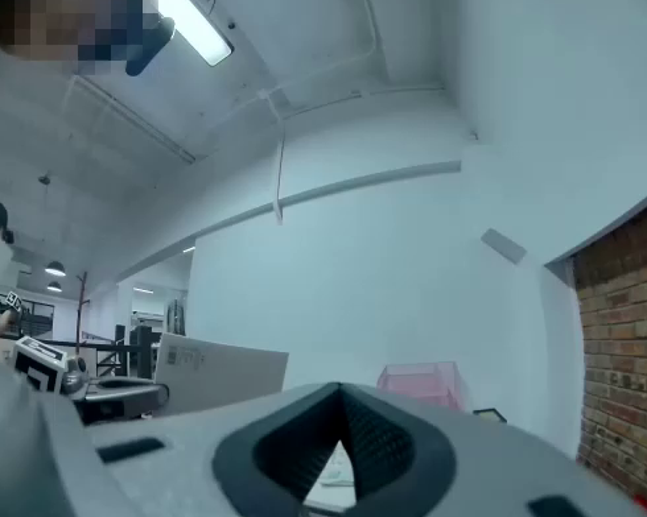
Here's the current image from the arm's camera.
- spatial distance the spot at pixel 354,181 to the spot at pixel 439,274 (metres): 0.76
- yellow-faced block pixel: Yellow-faced block not found
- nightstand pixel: No nightstand in view
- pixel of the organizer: 420,380
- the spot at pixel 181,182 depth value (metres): 2.26
